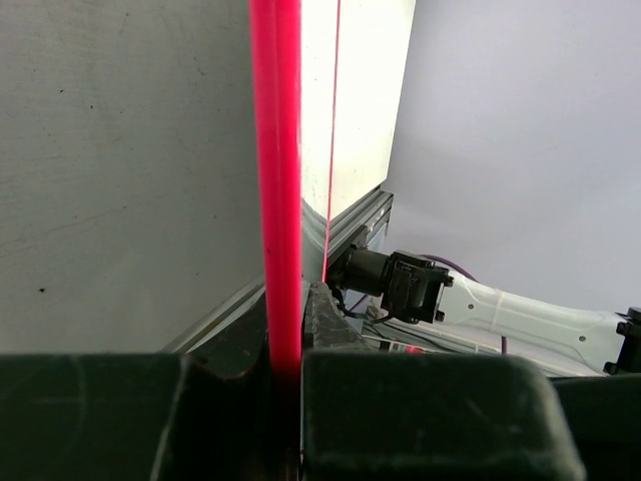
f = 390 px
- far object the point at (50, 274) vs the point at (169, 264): the point at (169, 264)
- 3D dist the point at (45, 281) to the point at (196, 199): 0.094 meters
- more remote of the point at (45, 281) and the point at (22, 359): the point at (45, 281)
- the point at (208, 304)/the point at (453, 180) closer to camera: the point at (208, 304)
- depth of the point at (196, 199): 0.230 meters
